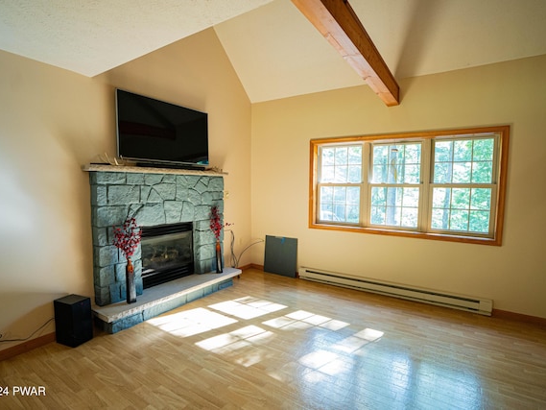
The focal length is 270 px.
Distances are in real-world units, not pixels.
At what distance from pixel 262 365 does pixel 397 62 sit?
373 cm

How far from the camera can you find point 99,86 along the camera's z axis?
9.45 ft

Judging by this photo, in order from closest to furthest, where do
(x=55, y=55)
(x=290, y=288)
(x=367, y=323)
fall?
(x=55, y=55) → (x=367, y=323) → (x=290, y=288)

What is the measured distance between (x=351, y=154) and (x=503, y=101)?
183 centimetres

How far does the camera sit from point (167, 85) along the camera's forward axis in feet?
11.5

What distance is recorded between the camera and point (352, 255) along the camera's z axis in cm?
401

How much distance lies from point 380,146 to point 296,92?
1.57 meters

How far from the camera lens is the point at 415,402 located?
1.87 meters

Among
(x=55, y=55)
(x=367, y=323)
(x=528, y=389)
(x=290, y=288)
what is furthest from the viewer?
(x=290, y=288)

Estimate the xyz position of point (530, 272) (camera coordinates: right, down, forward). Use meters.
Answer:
(2.87, 0.75, 2.96)

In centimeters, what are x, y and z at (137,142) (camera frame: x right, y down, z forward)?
(-151, -70, 311)

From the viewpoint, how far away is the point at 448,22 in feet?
9.53

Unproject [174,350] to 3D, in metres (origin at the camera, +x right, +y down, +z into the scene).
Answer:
(-0.89, 1.31, 2.49)

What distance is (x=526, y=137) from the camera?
9.57 ft

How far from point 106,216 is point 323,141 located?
302cm

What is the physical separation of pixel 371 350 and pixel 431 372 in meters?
0.48

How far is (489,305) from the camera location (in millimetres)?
3112

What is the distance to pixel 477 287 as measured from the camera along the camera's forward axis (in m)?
3.22

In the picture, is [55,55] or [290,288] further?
[290,288]

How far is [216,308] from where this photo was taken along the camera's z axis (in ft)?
11.0

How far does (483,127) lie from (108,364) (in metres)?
4.47

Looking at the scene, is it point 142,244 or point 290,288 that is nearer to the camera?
point 142,244
